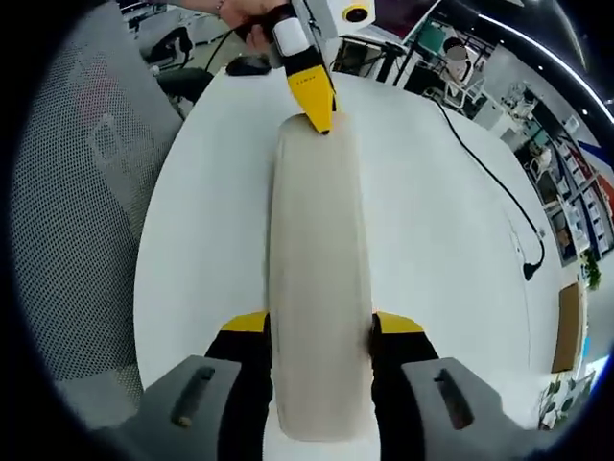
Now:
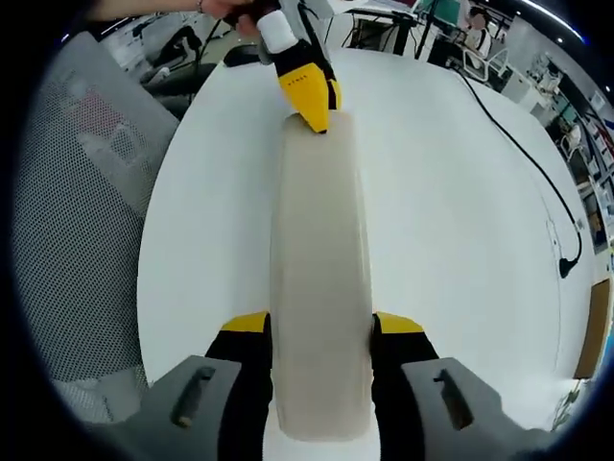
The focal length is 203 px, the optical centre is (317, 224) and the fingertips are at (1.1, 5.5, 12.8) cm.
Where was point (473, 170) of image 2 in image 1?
[445, 188]
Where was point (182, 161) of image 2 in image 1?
[187, 161]
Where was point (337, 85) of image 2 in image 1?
[335, 96]
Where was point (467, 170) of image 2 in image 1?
[440, 188]
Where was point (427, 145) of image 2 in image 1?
[407, 165]
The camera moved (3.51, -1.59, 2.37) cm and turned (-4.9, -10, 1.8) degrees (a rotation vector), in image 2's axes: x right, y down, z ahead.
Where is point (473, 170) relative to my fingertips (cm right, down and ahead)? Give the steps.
In image 1: (445, 188)
Lens distortion: too large to triangulate
Depth ≈ 19.5 cm
Right of the camera ≈ 19.8 cm
Down from the camera ≈ -6.9 cm
Offset = (right, down, depth) − fingertips = (19.8, -6.9, 19.5) − (1.1, 5.5, 12.8) = (18.7, -12.4, 6.7) cm
If I closed now, would that point be between the fingertips? no
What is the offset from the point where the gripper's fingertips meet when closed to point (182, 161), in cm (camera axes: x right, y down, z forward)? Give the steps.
In image 1: (187, 161)
Lens distortion: noticeable, but triangulation still works here
Corrected for the turn = (187, 161) rotated by (4.9, 10, -1.8) degrees = (228, 151)
Disparity in x = 228 − 182 = 46 px
Pixels from centre = 228 − 317 = -89 px
Depth = (focal length × move right − pixels from centre × move ahead) ÷ disparity = (203 × 3.51 − (-89) × 2.37) ÷ 46 = (712.53 − (-210.93)) ÷ 46 = 923.46 ÷ 46 = 20.1 cm
Right of the camera ≈ -16.6 cm
Down from the camera ≈ -7.7 cm
Offset = (right, down, depth) − fingertips = (-16.6, -7.7, 20.1) − (1.1, 5.5, 12.8) = (-17.7, -13.2, 7.3) cm
If I closed now, would that point be between the fingertips? no
